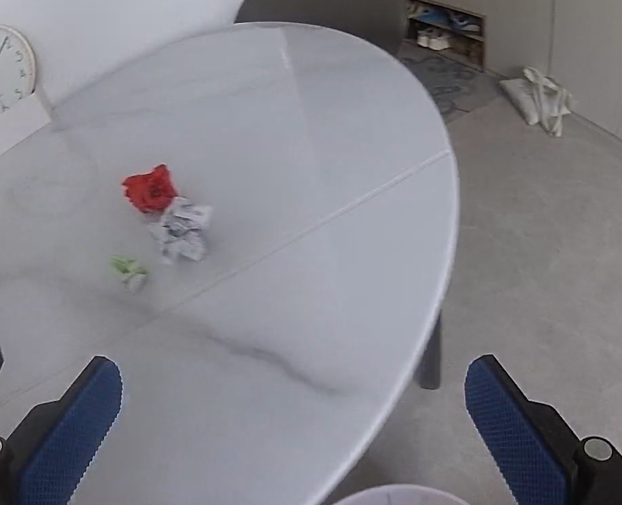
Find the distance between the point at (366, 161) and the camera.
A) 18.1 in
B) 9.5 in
A
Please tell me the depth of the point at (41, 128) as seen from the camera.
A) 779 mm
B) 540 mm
A
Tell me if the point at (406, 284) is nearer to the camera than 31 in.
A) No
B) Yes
B
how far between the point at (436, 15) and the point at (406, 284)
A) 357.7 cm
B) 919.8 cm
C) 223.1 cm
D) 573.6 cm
C
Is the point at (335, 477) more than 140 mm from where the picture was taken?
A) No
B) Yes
B
